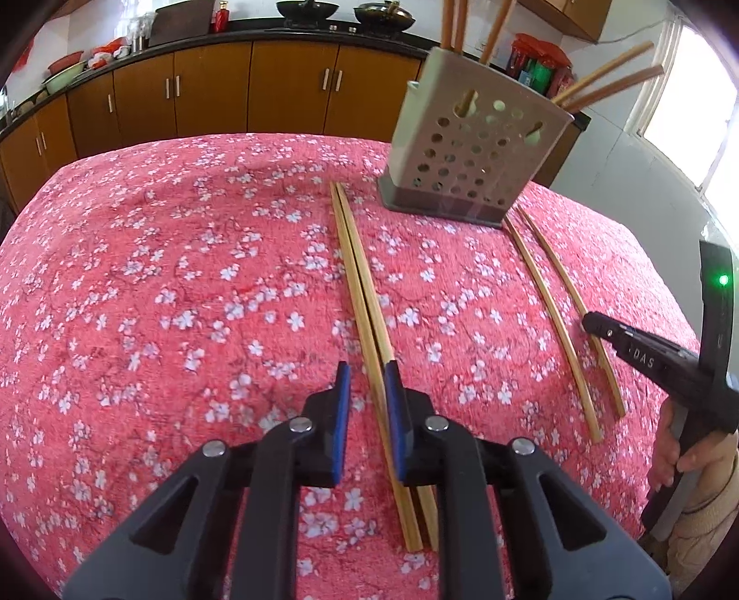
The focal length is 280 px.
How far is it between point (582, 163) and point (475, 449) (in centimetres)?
203.2

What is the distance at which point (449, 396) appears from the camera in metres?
0.142

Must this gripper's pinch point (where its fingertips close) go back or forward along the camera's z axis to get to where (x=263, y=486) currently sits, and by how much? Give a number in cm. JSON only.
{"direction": "back", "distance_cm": 7.9}

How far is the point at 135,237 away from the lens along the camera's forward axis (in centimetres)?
15.5

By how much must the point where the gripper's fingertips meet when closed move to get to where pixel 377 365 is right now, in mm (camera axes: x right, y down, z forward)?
(5, -2, 11)

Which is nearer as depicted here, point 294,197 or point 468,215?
point 294,197

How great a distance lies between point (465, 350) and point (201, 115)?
1474 mm

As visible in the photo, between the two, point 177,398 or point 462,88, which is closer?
point 177,398

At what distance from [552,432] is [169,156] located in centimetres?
42.3

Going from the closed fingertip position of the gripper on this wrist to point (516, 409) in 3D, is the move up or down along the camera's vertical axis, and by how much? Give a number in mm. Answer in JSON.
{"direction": "down", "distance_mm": 30}

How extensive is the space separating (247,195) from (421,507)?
0.792 feet

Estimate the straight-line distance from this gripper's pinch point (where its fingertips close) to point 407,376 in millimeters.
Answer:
26

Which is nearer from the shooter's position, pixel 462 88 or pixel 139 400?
pixel 139 400

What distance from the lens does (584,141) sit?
3.966 feet

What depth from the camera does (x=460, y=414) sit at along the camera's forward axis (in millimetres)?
137

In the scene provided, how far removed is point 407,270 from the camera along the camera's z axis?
0.191 m

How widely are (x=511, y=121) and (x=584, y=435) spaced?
0.781ft

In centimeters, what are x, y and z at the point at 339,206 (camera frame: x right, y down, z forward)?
(-2.2, -7.5, 21.3)

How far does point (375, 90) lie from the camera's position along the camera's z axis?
3.423ft

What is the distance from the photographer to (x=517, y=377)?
0.158 meters

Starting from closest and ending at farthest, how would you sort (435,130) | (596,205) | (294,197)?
(435,130)
(294,197)
(596,205)

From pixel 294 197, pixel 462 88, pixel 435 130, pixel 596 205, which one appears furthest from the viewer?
pixel 596 205

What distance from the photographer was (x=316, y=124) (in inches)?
45.28

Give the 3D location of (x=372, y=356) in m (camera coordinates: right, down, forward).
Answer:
(0.002, 0.028, 0.144)

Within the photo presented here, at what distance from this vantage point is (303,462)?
0.214ft

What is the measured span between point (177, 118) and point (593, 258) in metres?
1.604

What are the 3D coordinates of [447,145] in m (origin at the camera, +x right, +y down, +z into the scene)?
(0.060, -0.118, 0.186)
